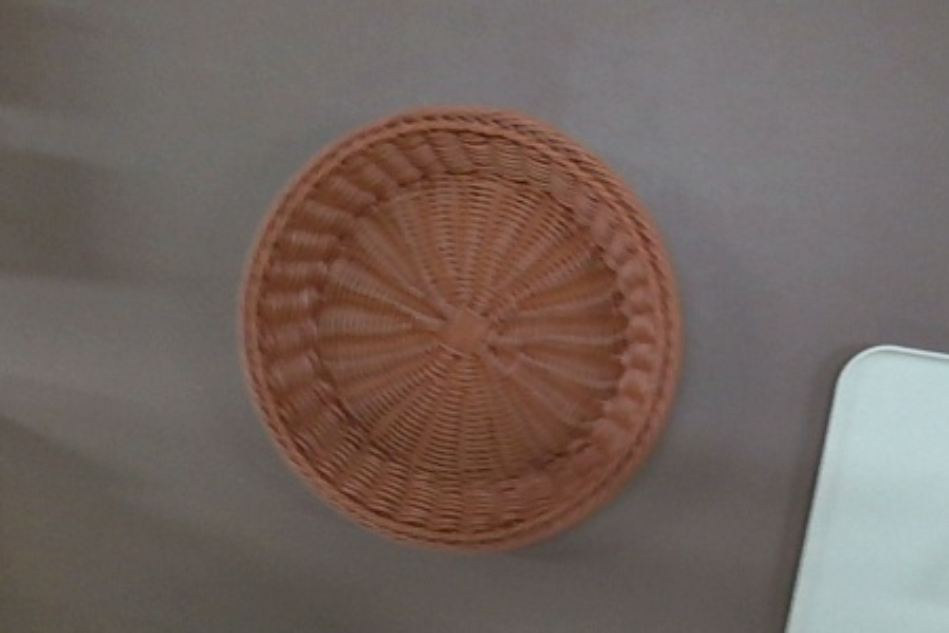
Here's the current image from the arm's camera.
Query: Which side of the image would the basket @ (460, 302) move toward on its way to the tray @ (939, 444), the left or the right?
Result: right
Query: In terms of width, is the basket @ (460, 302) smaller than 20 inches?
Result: yes
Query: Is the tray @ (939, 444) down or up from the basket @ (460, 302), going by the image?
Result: down
